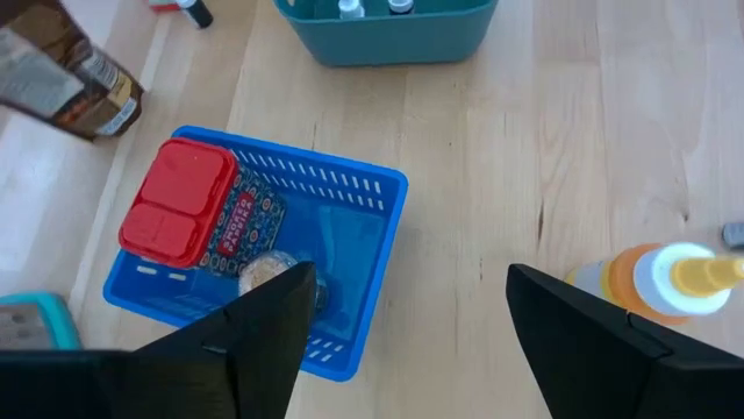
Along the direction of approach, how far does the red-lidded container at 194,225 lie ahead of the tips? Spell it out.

eight centimetres

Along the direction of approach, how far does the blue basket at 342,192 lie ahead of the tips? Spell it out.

fourteen centimetres

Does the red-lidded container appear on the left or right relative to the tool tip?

left

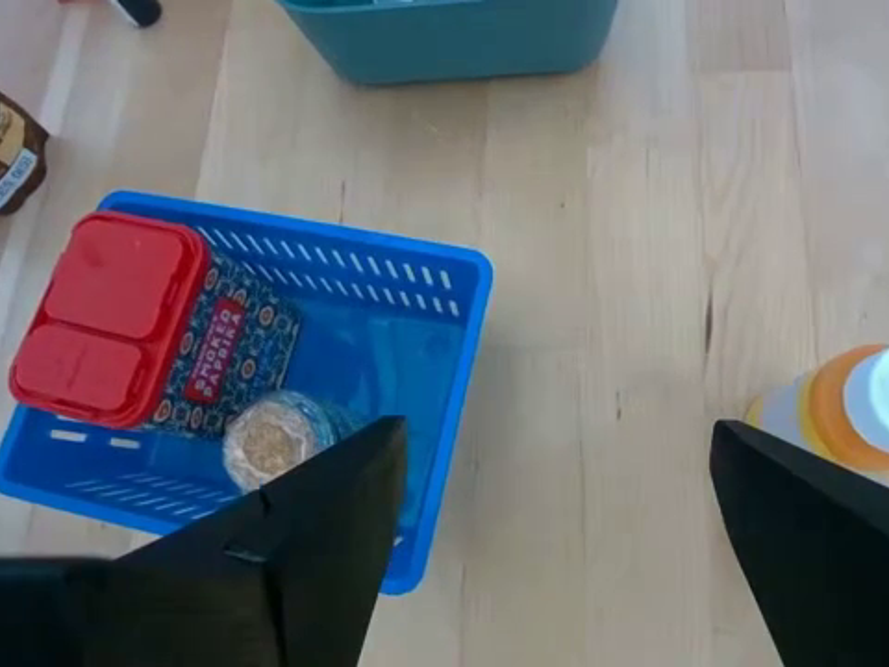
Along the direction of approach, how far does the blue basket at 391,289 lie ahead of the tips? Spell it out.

fourteen centimetres

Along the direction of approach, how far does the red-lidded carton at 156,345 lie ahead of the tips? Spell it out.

seven centimetres

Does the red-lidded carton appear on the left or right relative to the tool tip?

left

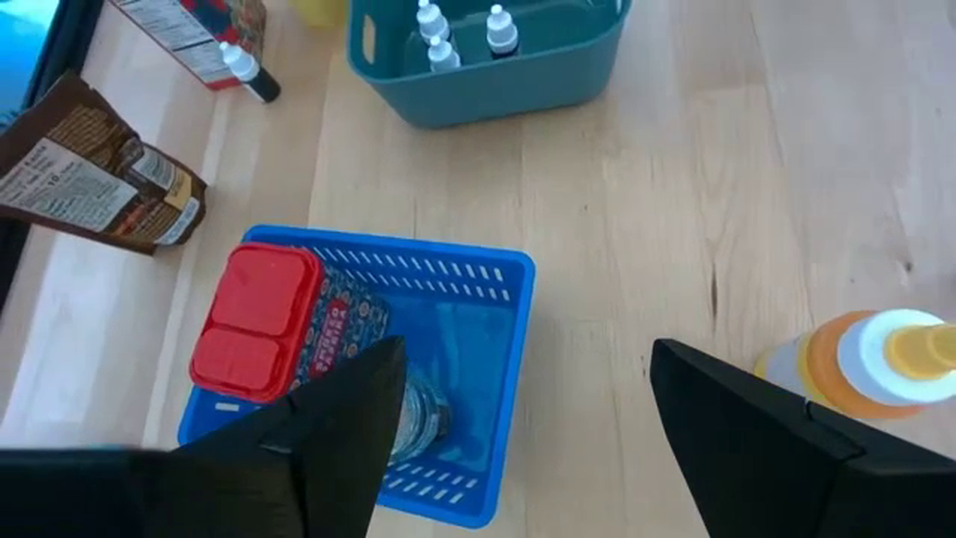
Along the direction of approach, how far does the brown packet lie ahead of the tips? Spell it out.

seventeen centimetres

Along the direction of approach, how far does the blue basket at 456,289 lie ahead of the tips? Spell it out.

fourteen centimetres

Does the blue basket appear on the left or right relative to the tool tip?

left

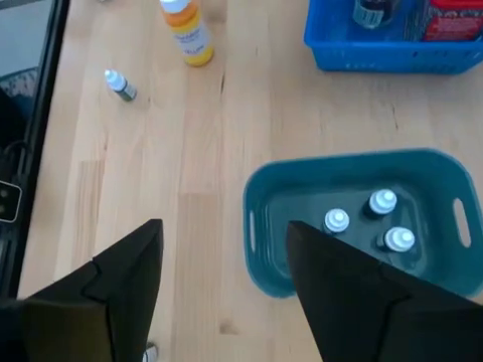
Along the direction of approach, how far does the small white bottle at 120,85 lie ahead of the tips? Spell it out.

twenty-eight centimetres

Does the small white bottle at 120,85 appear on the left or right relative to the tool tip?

left

